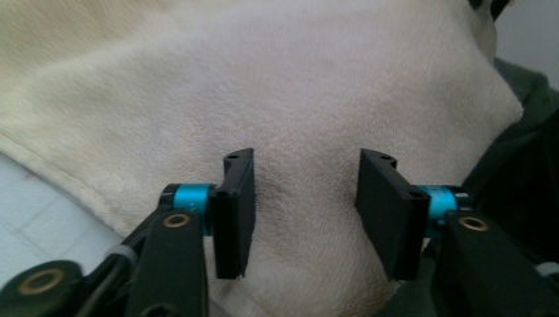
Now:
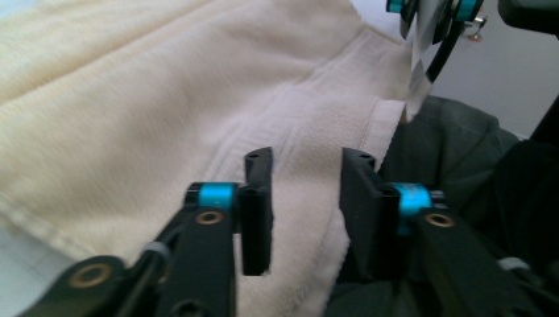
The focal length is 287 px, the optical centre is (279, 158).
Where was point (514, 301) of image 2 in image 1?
on the gripper
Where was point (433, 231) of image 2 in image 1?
on the gripper
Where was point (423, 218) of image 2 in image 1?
on the gripper
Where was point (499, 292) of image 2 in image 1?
on the gripper
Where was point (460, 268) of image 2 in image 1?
on the gripper
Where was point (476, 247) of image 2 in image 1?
on the gripper
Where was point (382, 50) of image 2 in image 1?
out of view
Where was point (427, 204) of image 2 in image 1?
on the gripper
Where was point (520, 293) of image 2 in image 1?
on the gripper
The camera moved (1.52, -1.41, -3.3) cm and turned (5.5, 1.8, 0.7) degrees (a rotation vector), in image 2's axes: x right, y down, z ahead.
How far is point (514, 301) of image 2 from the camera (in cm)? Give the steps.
Same point in image 1: it moves with the camera, so can't triangulate
Depth by eye ≈ 4.7 cm
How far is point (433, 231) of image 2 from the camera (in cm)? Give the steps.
Same point in image 1: it moves with the camera, so can't triangulate
Depth by eye ≈ 6.5 cm
